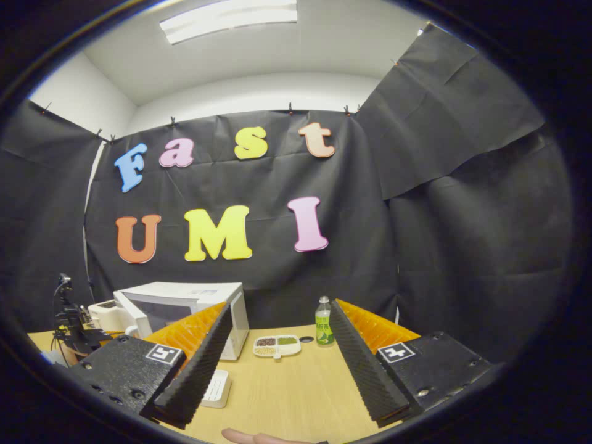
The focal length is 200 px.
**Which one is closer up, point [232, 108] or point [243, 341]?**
point [243, 341]

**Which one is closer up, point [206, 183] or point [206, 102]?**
point [206, 183]

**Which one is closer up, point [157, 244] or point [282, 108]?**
point [157, 244]

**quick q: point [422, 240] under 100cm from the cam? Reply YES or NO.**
YES

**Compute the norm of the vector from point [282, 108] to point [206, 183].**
80.2cm

